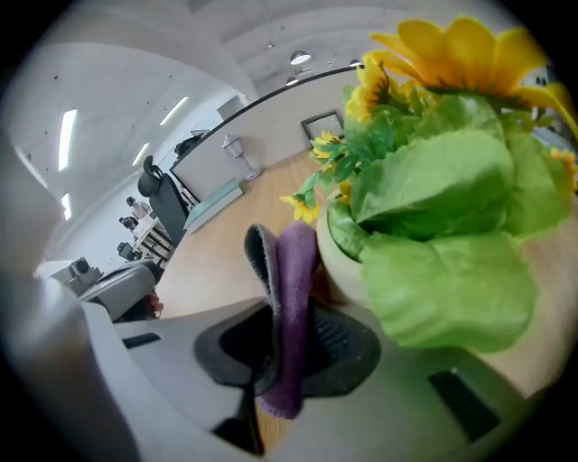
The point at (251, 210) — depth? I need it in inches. 12.9 inches
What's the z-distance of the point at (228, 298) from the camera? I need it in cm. 17.6 centimetres
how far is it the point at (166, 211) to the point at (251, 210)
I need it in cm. 69.8 centimetres
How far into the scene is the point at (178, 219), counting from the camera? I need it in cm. 61.7 centimetres
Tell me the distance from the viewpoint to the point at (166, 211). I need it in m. 0.638 metres
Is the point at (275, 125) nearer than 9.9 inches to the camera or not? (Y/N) N
